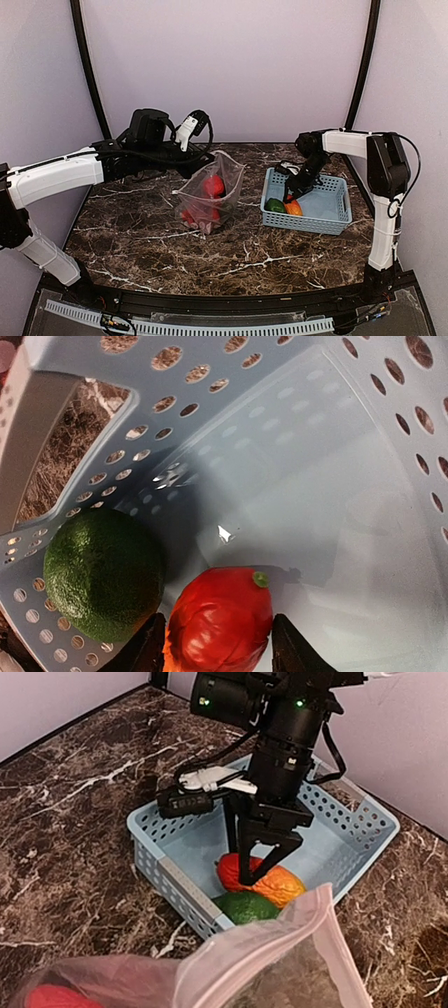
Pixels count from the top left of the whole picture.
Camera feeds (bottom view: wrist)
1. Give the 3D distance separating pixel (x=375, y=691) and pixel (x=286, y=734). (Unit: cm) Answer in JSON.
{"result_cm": 37.9}
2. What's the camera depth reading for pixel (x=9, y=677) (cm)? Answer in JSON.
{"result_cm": 46.9}
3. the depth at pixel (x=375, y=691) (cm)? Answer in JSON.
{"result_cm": 60.7}
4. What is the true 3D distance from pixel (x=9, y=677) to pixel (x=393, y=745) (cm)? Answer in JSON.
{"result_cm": 65.6}
